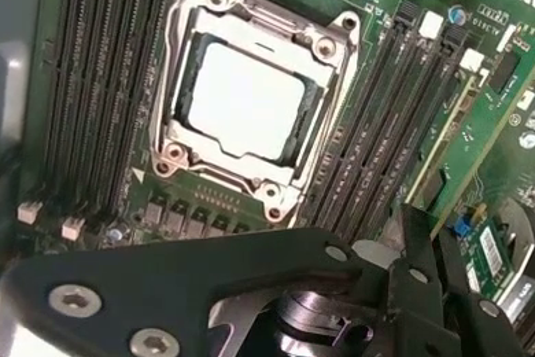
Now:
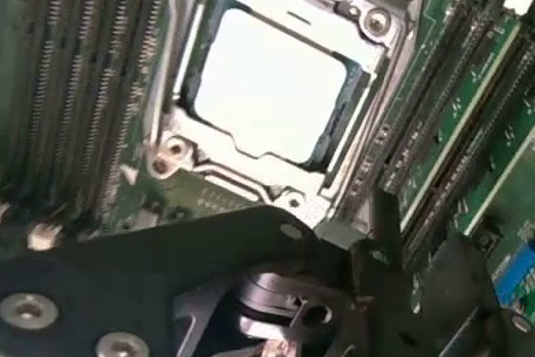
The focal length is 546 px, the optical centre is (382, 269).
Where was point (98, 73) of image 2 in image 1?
[111, 95]
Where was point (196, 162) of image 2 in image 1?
[191, 163]
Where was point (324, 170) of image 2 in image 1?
[293, 165]
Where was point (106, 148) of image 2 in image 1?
[119, 155]
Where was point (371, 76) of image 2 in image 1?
[324, 89]
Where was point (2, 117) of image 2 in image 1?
[35, 133]
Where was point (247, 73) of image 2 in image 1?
[227, 91]
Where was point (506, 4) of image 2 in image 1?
[421, 32]
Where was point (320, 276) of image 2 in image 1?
moved
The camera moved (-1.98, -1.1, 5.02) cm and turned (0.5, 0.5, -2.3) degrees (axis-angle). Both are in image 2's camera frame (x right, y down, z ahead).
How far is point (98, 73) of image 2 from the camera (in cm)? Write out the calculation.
Same point in image 1: (111, 95)
Lens distortion: small
Without the rotation = (111, 95) rotated by (-0.5, -0.5, 2.3) degrees = (113, 89)
Disparity in y = 89 − 73 = 16 px
Pixels from centre = 89 − 269 = -180 px
Depth = (focal length × move down − pixels from centre × move ahead) / disparity = (546 × (-1.1) − (-180) × 5.02) / 16 = (-600.6 − (-903.6)) / 16 = 303 / 16 = 18.9 cm
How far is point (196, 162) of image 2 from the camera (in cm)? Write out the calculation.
Same point in image 1: (191, 163)
Lens distortion: small
Without the rotation = (191, 163) rotated by (-0.5, -0.5, 2.3) degrees = (190, 160)
Disparity in x = 190 − 196 = -6 px, too small to triangulate
Depth by eye ≈ 19.9 cm
